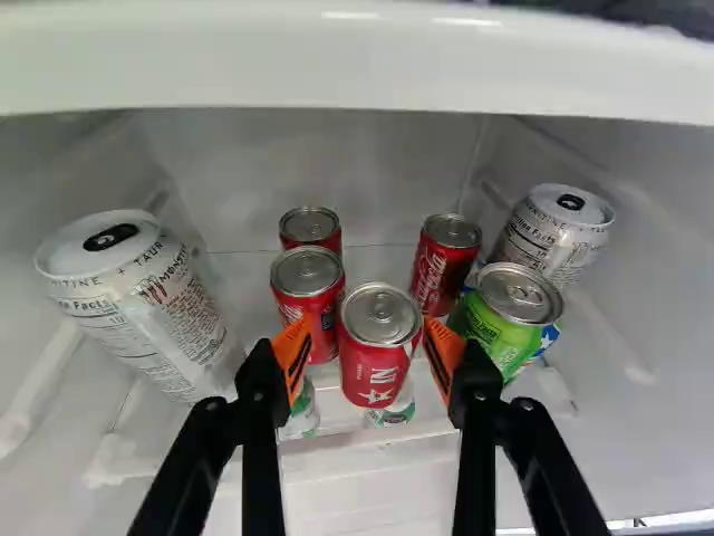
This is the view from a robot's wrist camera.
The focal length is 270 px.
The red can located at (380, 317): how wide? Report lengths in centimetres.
4.9 centimeters.

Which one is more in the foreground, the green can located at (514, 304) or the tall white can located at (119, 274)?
The tall white can.

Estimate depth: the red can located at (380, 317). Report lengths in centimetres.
17.4 centimeters.

